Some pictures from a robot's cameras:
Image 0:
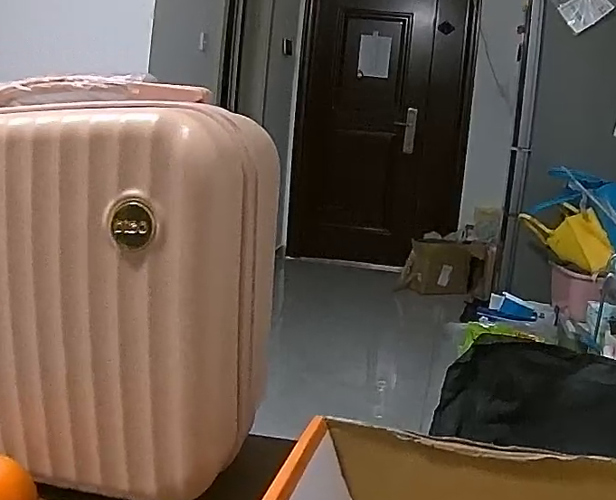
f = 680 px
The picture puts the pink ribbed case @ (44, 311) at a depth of 0.4 m.
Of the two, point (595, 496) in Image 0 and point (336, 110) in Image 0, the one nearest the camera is point (595, 496) in Image 0.
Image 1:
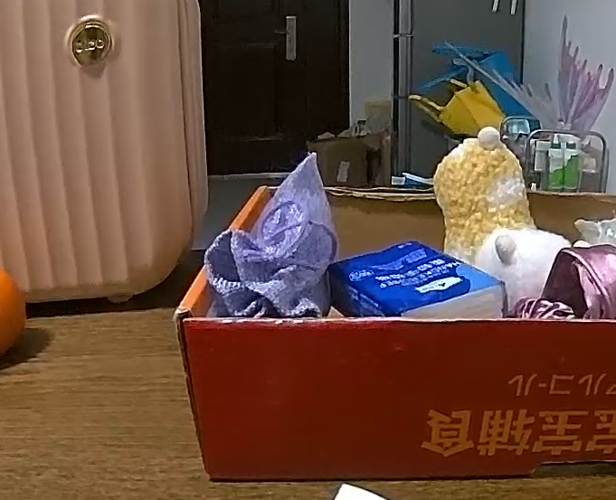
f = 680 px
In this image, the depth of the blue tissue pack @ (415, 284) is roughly 0.3 m.
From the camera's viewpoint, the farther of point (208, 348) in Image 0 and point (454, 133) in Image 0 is point (454, 133) in Image 0.
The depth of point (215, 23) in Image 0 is 3.2 m.
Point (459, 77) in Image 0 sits 4.5 m from the camera.
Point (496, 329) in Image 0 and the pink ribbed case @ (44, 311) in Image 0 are 2.4 m apart.
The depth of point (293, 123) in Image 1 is 4.8 m.
